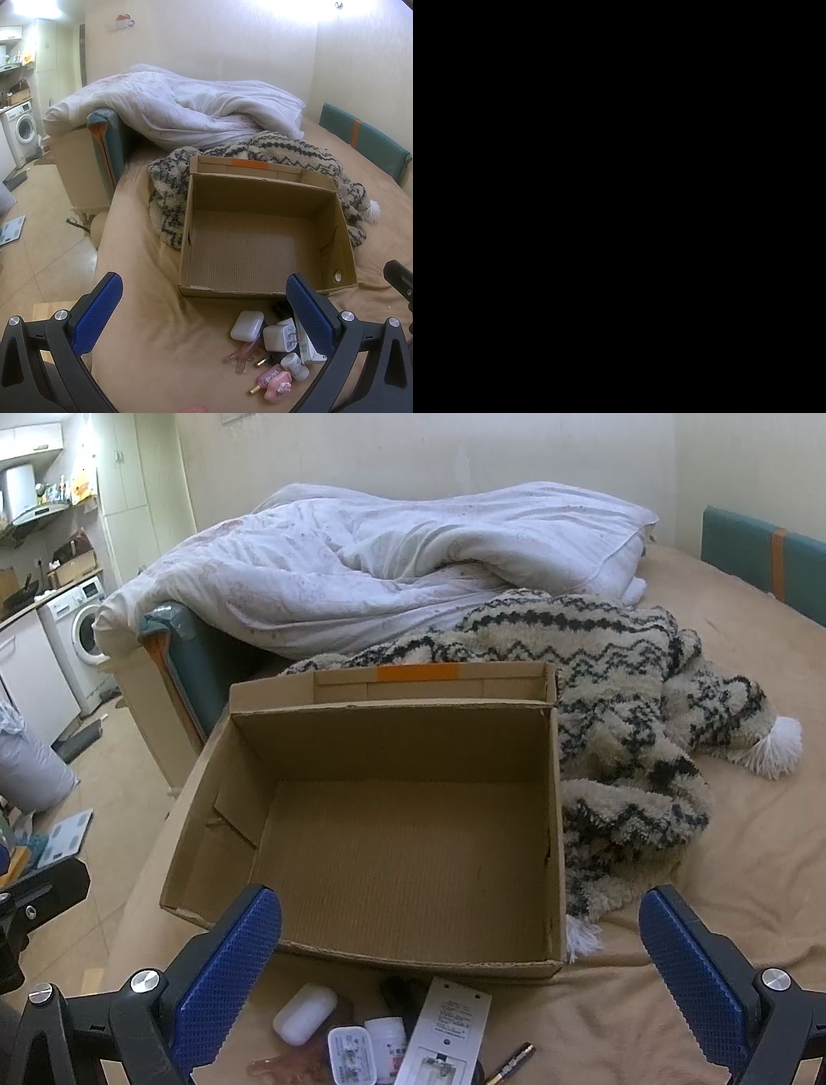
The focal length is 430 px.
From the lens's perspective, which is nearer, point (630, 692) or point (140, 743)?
point (630, 692)

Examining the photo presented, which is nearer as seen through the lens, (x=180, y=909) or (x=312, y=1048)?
(x=312, y=1048)

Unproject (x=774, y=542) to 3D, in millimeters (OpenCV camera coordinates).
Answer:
(1008, -619, 800)

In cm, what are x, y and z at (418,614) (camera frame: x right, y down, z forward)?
(0.7, -23.0, 70.7)

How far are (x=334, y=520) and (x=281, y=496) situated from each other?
405 millimetres

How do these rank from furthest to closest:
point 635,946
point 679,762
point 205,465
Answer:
point 205,465, point 679,762, point 635,946

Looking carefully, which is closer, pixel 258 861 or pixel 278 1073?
pixel 278 1073

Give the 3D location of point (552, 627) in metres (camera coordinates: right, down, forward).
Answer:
(0.176, -0.159, 0.522)

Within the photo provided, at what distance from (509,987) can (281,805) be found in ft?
0.921

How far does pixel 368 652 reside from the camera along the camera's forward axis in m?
0.594

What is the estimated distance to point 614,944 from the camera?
275mm

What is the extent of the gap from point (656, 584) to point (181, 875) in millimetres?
1220

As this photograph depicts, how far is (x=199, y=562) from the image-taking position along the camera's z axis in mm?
597

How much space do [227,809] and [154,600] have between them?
486 mm

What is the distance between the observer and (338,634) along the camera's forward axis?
682 mm

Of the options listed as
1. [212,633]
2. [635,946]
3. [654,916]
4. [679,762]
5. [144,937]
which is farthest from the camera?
[212,633]

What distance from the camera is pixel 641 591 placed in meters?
0.910

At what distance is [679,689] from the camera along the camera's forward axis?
424 mm

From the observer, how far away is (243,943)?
0.089 m

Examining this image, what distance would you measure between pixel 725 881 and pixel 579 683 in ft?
0.879

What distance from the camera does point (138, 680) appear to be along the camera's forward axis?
0.875 m

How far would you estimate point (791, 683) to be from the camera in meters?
0.515

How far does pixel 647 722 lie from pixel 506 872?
8.11 inches
